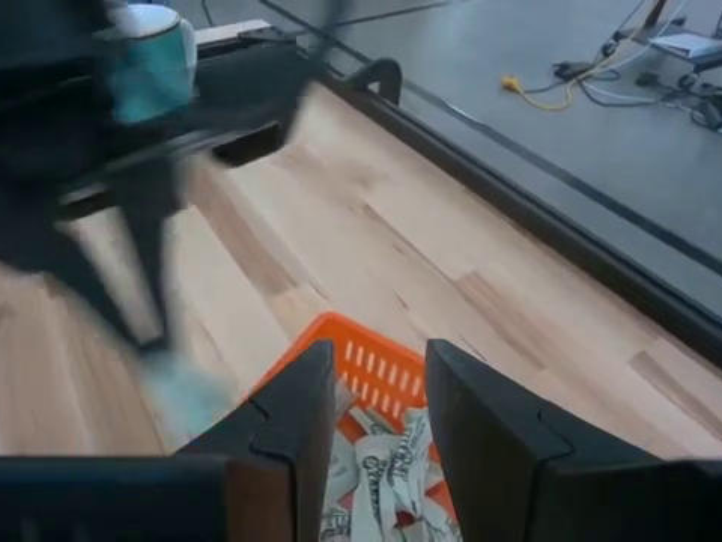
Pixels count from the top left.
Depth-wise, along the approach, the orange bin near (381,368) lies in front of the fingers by 13.6 cm.
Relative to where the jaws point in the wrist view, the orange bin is 8.6 cm down.
